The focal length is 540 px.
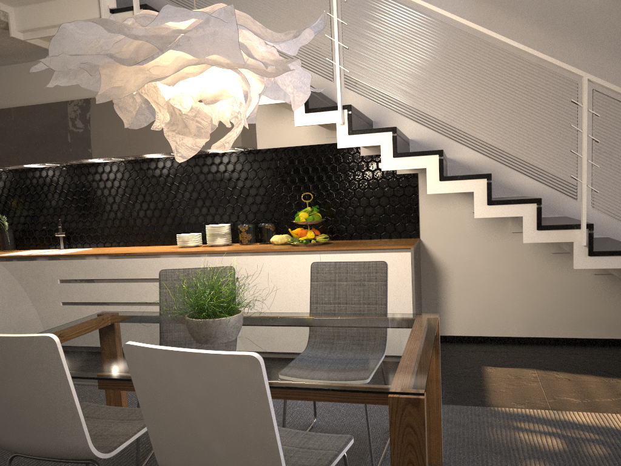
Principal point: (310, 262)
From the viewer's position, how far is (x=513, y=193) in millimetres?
4220

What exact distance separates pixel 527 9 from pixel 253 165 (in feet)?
8.14

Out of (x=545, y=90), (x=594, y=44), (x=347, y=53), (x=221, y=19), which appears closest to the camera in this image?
(x=221, y=19)

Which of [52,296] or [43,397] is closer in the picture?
[43,397]

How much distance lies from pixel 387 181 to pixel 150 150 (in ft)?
6.71

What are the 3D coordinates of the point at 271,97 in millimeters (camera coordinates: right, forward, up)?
(-183, 2511, 769)

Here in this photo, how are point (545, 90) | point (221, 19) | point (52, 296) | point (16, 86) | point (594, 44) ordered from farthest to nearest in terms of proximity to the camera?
point (16, 86) → point (52, 296) → point (594, 44) → point (545, 90) → point (221, 19)

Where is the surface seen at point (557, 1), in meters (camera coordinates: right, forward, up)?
(1.82, 3.97, 1.93)

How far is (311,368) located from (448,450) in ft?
4.04

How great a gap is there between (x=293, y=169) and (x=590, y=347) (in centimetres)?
279

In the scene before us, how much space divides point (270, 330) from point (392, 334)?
1.73 feet

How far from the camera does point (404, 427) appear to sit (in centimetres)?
153

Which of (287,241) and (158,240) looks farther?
(158,240)

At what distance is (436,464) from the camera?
250cm

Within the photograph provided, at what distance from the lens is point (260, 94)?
2.43 meters

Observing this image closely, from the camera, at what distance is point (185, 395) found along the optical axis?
4.55 ft

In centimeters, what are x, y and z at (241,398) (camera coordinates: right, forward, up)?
(-17, 132, -33)

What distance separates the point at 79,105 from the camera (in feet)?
15.6

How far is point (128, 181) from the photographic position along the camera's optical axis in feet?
16.8

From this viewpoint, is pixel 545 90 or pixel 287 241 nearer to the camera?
pixel 545 90

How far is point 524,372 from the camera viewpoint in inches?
145

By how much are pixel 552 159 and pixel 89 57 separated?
2.65 metres

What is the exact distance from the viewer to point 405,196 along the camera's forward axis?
443cm
